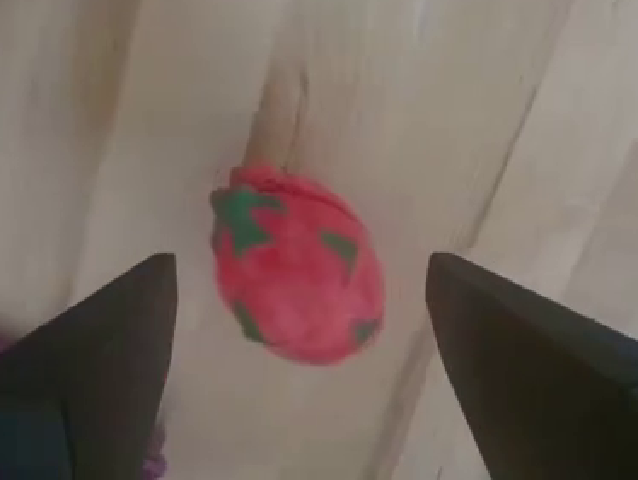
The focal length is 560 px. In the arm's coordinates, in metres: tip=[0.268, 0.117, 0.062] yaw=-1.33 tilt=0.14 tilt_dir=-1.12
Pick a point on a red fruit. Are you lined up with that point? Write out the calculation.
Red fruit: pixel (299, 265)
Where the gripper would land: (275, 192)
Error right in the picture: about 0.006 m
Error up in the picture: about -0.018 m
Picture right, in the arm's axes = (cos(yaw), sin(yaw)) = (cos(-1.33), sin(-1.33)) = (0.238, -0.971)
Picture up, in the arm's axes = (-sin(yaw), cos(yaw)) = (0.971, 0.238)
Move = error right * picture right + error up * picture up = 0.006 * (0.238, -0.971) + (-0.018) * (0.971, 0.238) = (-0.016, -0.010) m
Target = tip + move = (0.268, 0.117) + (-0.016, -0.010) = (0.252, 0.107) m
Distance to move = sqrt((-0.016)^2 + (-0.010)^2) = 0.019 m
Lined up (within 0.02 m)? 0.019 < 0.02, so yes
